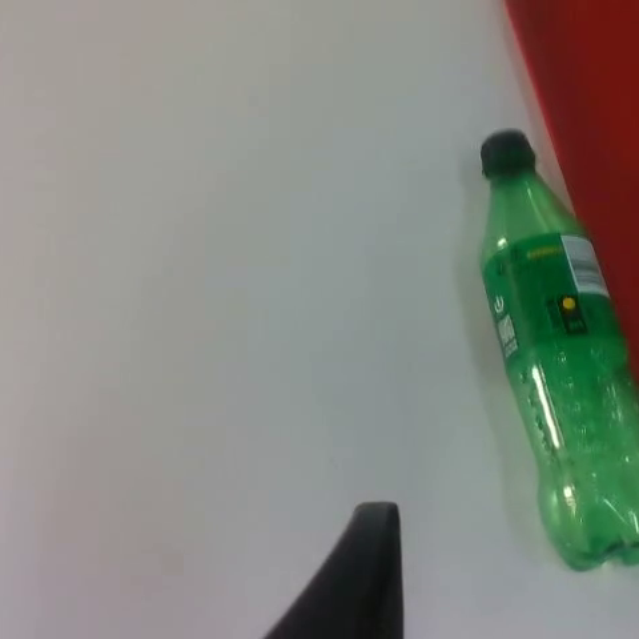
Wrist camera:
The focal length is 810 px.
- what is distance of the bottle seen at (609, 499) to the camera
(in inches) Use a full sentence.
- The bottle seen at (609, 499) sits 14.3 inches from the camera.
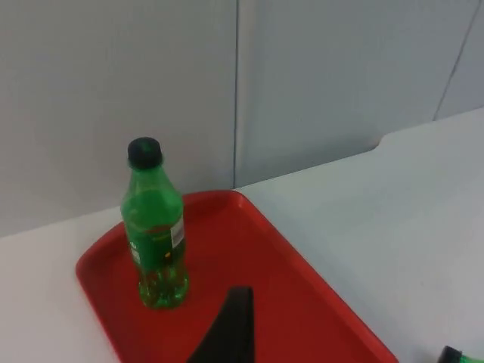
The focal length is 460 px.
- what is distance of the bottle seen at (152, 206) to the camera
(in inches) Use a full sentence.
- The bottle seen at (152, 206) sits 17.5 inches from the camera.
